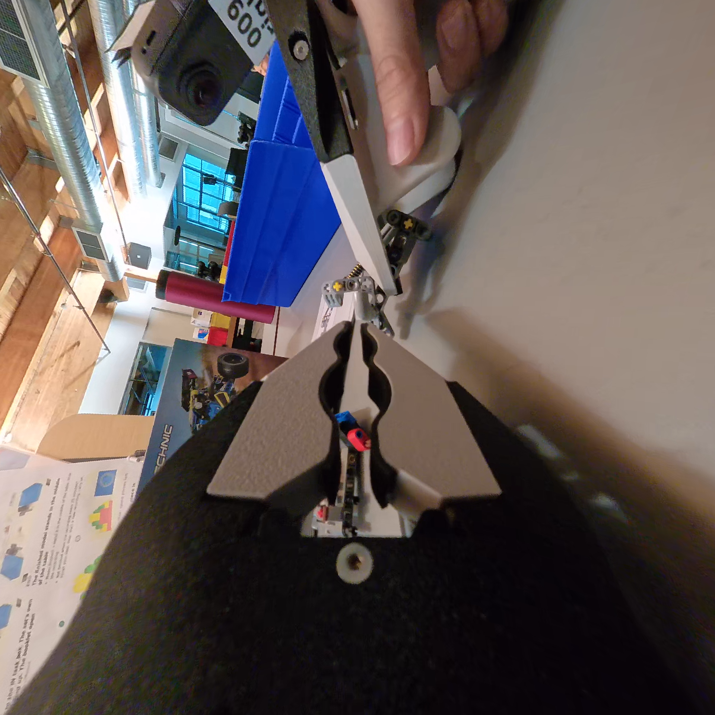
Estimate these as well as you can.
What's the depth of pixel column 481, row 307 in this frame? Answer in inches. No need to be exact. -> 5 inches.
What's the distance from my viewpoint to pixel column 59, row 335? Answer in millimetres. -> 4945 millimetres.
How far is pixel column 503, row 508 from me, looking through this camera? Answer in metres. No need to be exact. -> 0.06 metres.
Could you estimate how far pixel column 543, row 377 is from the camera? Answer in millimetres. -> 100 millimetres.
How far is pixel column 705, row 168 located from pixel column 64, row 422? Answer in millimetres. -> 631 millimetres.
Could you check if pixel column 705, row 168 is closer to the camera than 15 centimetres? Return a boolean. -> True
